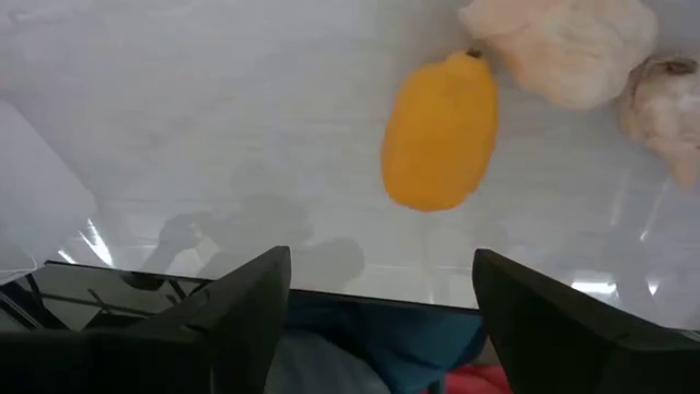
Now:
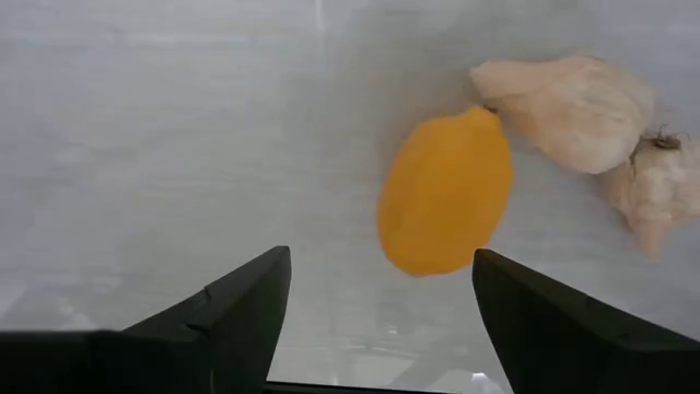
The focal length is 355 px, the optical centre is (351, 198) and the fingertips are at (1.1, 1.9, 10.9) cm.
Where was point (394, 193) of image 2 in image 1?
[388, 139]
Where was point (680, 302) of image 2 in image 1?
out of view
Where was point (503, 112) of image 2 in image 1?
[493, 52]
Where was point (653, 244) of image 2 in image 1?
[681, 174]
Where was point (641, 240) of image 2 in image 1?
[674, 170]
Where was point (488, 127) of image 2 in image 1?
[467, 73]
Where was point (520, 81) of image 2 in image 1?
[502, 20]
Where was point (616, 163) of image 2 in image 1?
[604, 99]
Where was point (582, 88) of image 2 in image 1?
[561, 23]
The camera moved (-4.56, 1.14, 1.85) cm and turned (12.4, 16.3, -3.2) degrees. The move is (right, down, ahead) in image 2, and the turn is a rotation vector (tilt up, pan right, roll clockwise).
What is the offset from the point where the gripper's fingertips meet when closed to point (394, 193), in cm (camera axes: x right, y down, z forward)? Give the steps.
In image 1: (388, 139)
Lens distortion: small
Corrected for the turn = (388, 139) rotated by (-12.4, -16.3, 3.2) degrees = (287, 216)
Shift in x = 287 − 394 = -107 px
Pixels from centre = 287 − 351 = -64 px
Depth = (focal length × move right − pixels from centre × move ahead) ÷ shift = (355 × (-4.56) − (-64) × 1.85) ÷ (-107) = (-1618.8 − (-118.4)) ÷ (-107) = -1500.4 ÷ (-107) = 14.0 cm
Right of the camera = (x − centre x) × depth ÷ focal length = (394 − 351) × 14.0 ÷ 355 = 1.7 cm
Down from the camera = (y − centre y) × depth ÷ focal length = (193 − 198) × 14.0 ÷ 355 = -0.2 cm
From the fingertips = (right, down, depth) − fingertips = (1.7, -0.2, 14.0) − (1.1, 1.9, 10.9) = (0.6, -2.1, 3.1) cm
Between the fingers? no
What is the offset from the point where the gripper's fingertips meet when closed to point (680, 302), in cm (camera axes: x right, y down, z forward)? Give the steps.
In image 1: out of view, so can't triangulate
Depth by eye ≈ 19.3 cm
Right of the camera ≈ 18.1 cm
Down from the camera ≈ 5.7 cm
From the fingertips = (right, down, depth) − fingertips = (18.1, 5.7, 19.3) − (1.1, 1.9, 10.9) = (17.0, 3.8, 8.4) cm
Between the fingers? no
